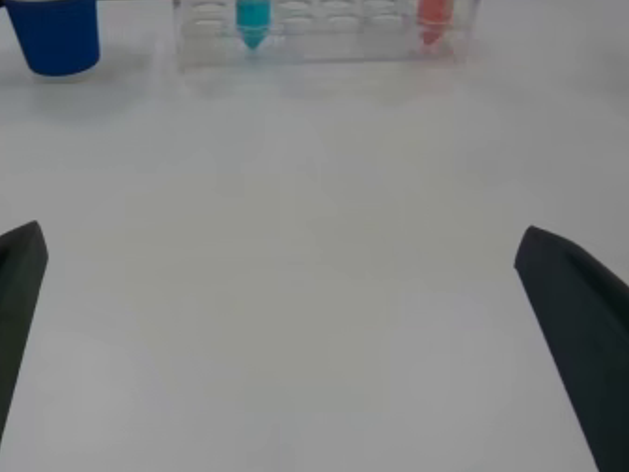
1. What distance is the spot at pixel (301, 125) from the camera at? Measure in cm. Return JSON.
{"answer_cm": 43.6}
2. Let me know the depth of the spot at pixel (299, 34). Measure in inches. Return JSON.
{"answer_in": 20.1}
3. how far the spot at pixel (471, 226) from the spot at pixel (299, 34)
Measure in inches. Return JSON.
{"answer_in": 9.5}
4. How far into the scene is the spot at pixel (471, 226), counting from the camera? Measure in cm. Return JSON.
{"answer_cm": 36.2}
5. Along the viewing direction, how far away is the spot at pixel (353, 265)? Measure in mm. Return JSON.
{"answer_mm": 330}
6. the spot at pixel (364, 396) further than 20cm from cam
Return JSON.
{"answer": true}
